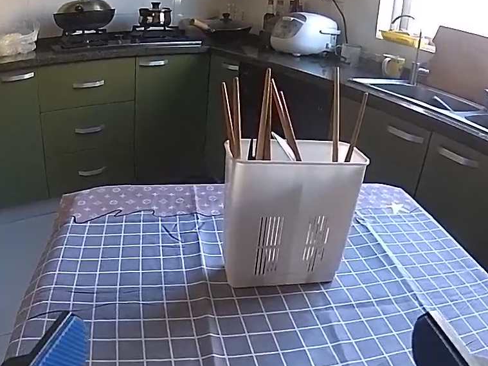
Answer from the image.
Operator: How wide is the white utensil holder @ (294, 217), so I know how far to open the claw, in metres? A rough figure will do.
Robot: 0.14 m
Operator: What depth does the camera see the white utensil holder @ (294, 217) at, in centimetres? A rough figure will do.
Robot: 41 cm
